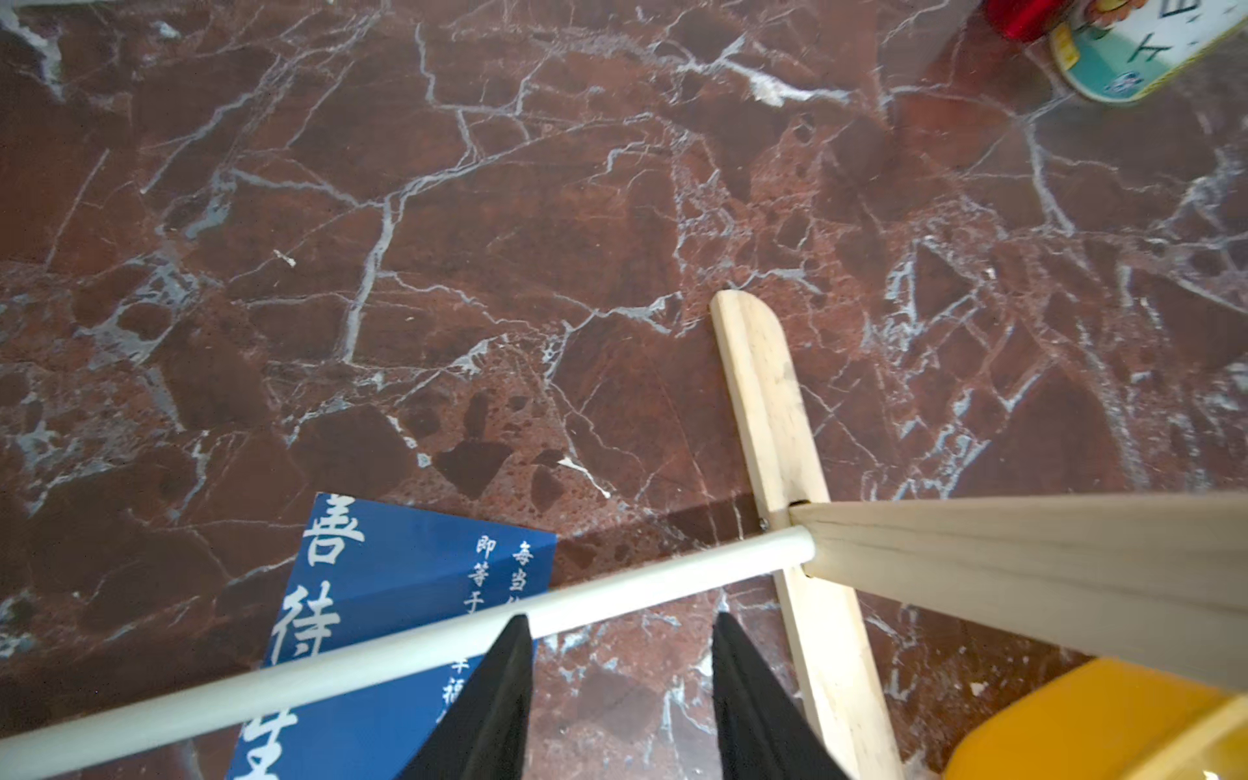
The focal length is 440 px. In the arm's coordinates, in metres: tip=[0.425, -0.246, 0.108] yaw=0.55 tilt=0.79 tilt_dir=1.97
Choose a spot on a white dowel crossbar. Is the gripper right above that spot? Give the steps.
White dowel crossbar: at (405, 649)
Where the gripper would land: (594, 595)
Gap right in the picture: about -0.065 m
Gap up in the picture: about -0.014 m
Picture right, in the arm's axes = (cos(yaw), sin(yaw)) = (cos(0.55), sin(0.55)) = (0.853, 0.523)
Picture up, in the arm's axes = (-sin(yaw), cos(yaw)) = (-0.523, 0.853)
Move = gap right * picture right + gap up * picture up = -0.065 * (0.853, 0.523) + (-0.014) * (-0.523, 0.853) = (-0.048, -0.046) m
New position = tip + move = (0.425, -0.246) + (-0.048, -0.046) = (0.377, -0.292) m
Distance to move = sqrt((-0.048)^2 + (-0.046)^2) = 0.066 m
Lined up (within 0.02 m)? 0.066 >= 0.02, so no
